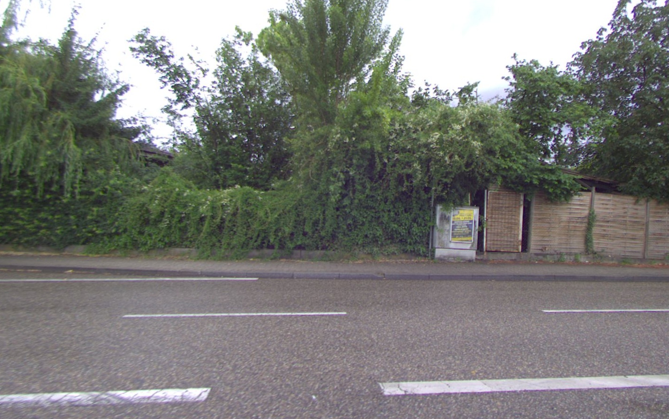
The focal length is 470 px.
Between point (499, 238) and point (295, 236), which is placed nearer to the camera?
point (295, 236)

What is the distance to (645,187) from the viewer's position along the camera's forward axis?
1379 cm

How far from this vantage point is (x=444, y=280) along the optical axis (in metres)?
9.95

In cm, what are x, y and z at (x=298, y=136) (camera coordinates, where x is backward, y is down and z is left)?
(-1255, -190, 97)

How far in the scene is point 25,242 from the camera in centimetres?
1308

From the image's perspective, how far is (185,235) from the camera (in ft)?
41.2

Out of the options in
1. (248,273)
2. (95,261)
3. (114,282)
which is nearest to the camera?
(114,282)

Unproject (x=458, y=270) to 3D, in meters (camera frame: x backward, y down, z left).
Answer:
(-10.67, 1.35, -2.85)

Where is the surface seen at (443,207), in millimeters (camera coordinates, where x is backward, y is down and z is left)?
(-12148, -58, -2868)

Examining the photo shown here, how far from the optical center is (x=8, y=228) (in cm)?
1269

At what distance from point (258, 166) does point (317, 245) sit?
209 inches

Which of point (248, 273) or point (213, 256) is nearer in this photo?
point (248, 273)

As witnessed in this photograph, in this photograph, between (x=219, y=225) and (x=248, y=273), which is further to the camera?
(x=219, y=225)

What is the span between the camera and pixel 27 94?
12.4 metres

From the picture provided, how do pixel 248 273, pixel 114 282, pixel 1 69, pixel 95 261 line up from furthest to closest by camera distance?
pixel 1 69
pixel 95 261
pixel 248 273
pixel 114 282

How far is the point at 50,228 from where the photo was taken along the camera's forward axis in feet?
42.5

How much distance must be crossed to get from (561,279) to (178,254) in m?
9.60

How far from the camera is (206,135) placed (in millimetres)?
17333

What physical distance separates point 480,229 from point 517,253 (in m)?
2.47

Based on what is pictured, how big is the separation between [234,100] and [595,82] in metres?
12.3

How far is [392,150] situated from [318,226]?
2.67 meters

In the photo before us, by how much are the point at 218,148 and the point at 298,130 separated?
4.23 m

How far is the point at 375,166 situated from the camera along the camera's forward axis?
1231 cm
